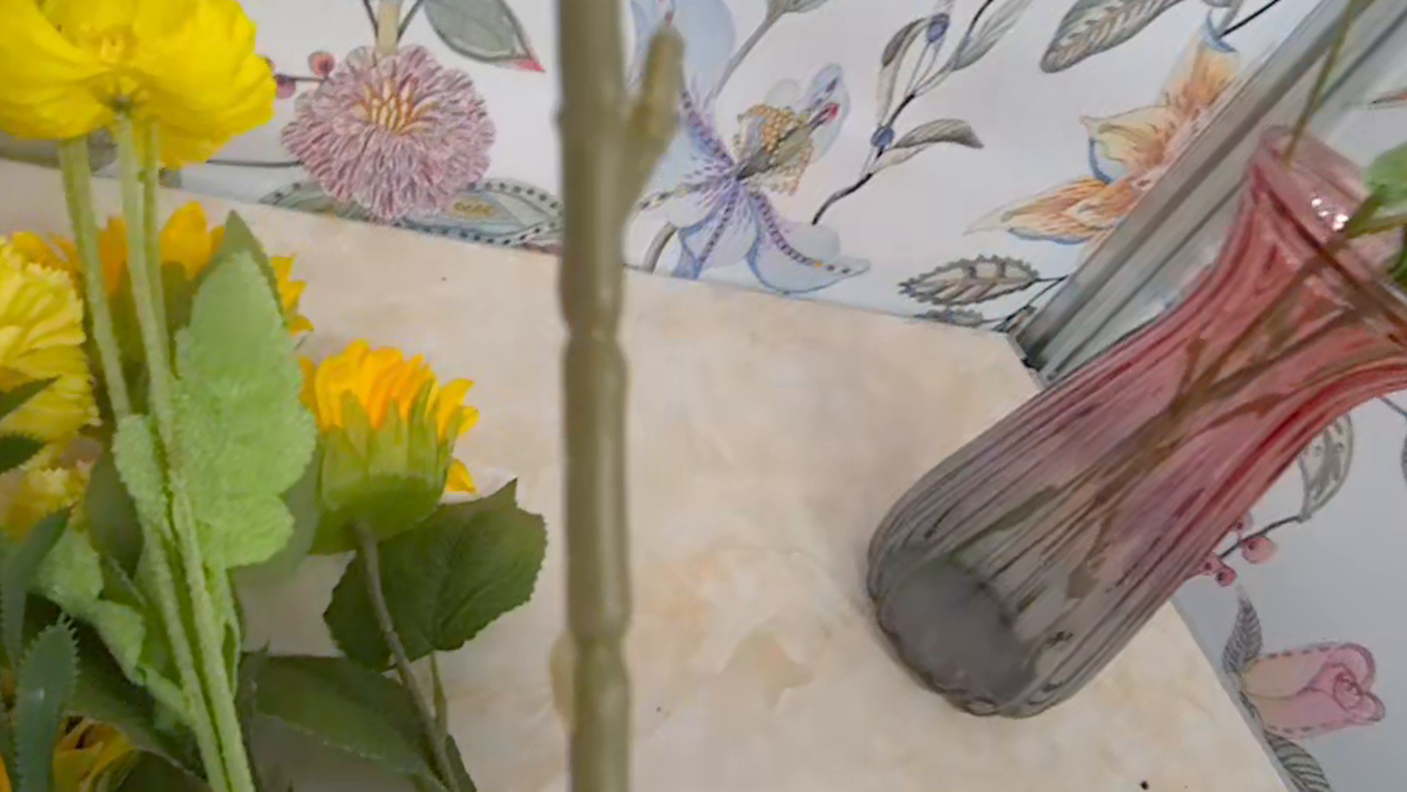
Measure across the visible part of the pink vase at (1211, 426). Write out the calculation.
Real size ≈ 20.9 cm
Edges: (943, 693), (1393, 247)
Size in the image = √((1393 - 943)² + (693 - 247)²) = 634 px
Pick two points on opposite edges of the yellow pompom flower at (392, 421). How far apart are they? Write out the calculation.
Real size ≈ 5.5 cm
Edges: (386, 347), (401, 531)
Size in the image = √((401 - 386)² + (531 - 347)²) = 185 px
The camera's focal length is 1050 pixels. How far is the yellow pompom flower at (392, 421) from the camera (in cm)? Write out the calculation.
Depth = focal length · real size / size in the image = 1050 · 5.5 / 185 = 31.2 cm
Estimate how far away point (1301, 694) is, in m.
0.584
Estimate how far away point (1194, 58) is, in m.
0.567
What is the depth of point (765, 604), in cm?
42.8
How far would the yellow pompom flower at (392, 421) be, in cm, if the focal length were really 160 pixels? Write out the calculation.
Depth = focal length · real size / size in the image = 160 · 5.5 / 185 = 4.8 cm
